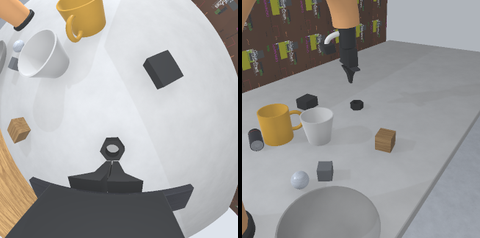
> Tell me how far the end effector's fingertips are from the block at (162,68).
Roughly 156 mm
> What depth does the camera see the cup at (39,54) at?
Roughly 142 mm
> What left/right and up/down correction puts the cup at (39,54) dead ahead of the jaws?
Left 152 mm; up 171 mm
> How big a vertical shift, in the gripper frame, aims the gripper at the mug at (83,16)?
Up 212 mm
